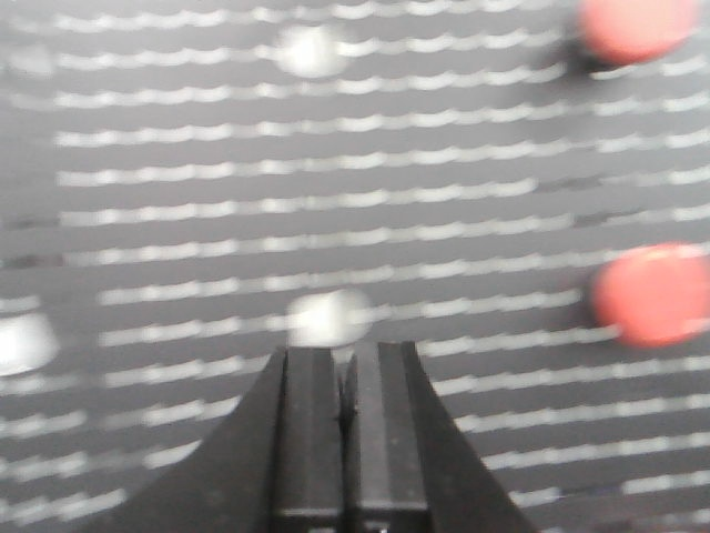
how far is the spot at pixel (483, 42) from the spot at pixel (596, 452) in real life
In meters, please. Approx. 0.18 meters
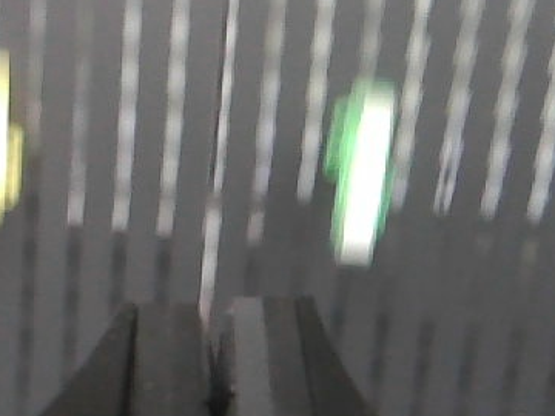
how far is the spot at pixel (31, 238) from the spot at pixel (410, 127) in real life
In meters, please. Approx. 0.14 meters
